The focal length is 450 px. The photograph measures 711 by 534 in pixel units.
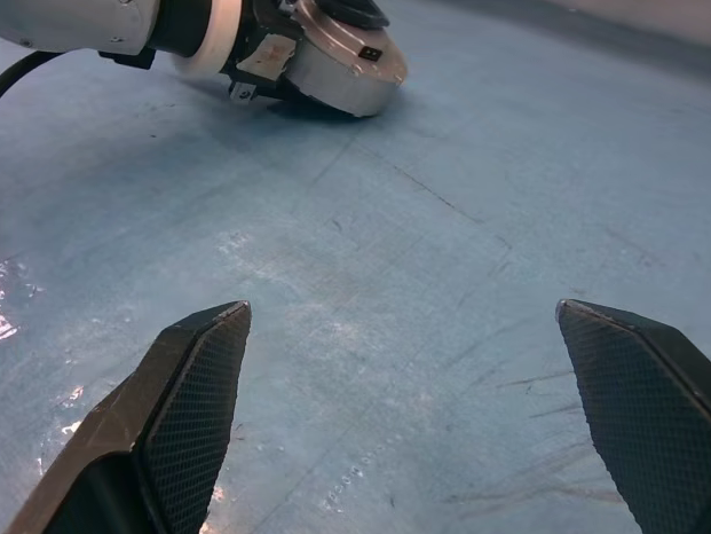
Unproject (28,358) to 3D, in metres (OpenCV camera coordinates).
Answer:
(-0.107, 0.030, 0.146)

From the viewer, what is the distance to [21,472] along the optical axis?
12.3 centimetres

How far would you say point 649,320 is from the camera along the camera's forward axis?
8.1cm

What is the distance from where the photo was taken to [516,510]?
0.122 meters

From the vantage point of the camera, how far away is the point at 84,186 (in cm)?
21.2

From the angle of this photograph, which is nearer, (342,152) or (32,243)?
(32,243)

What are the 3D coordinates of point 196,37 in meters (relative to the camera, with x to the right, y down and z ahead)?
(-0.077, -0.111, 0.218)

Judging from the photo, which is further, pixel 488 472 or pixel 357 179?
pixel 357 179

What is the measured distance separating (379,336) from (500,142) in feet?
0.539

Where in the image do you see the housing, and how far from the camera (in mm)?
[346,73], 250 mm

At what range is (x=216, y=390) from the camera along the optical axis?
3.24 inches

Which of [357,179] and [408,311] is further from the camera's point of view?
[357,179]

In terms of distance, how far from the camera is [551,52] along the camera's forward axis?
0.386 m

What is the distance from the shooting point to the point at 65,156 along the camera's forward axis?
228mm

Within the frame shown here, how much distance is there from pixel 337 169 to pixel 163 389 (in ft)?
0.602

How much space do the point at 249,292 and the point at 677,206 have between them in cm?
22.0

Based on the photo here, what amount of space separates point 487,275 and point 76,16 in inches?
7.87

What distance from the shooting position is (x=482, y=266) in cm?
19.2
